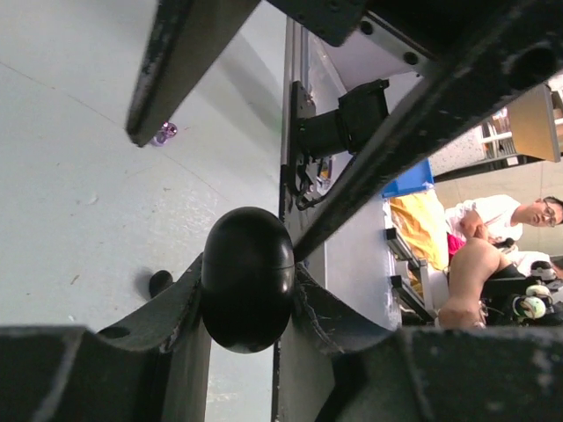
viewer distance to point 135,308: 25.9 centimeters.
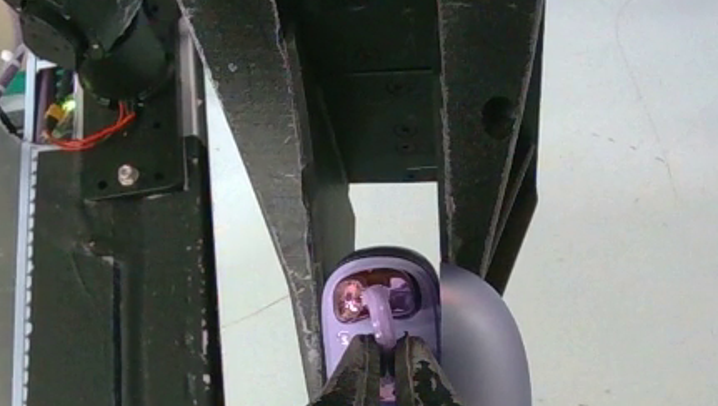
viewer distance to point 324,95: 18.7 centimeters.
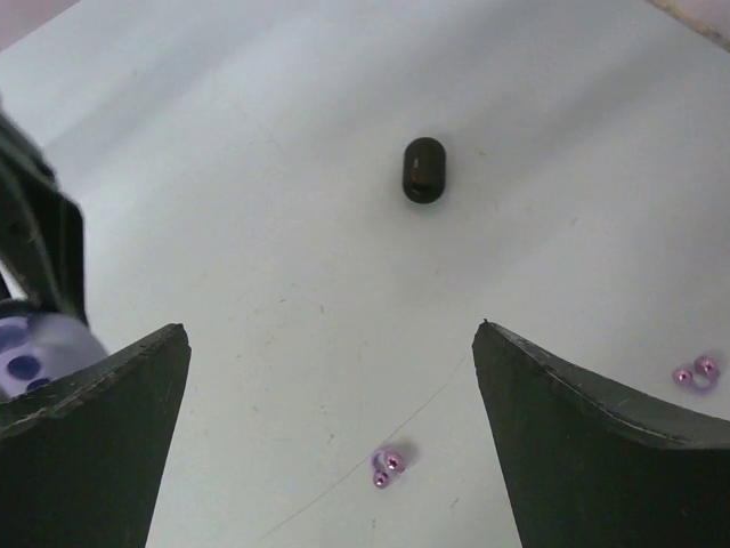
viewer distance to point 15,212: 16.6 centimeters.
